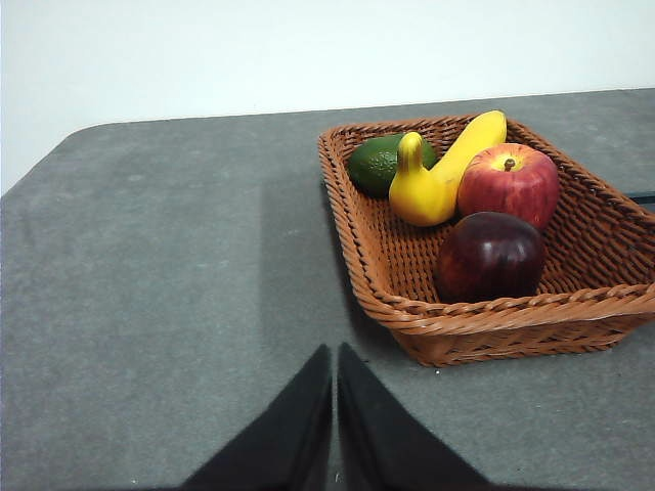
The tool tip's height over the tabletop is 12.0 centimeters.
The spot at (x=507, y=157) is 7.7 centimeters above the tabletop.
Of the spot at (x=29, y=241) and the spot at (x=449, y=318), the spot at (x=449, y=318) is higher.
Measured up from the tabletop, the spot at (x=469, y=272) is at 4.8 centimeters.
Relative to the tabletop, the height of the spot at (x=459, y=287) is 3.4 centimeters.
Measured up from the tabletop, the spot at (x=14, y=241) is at 0.0 centimeters.
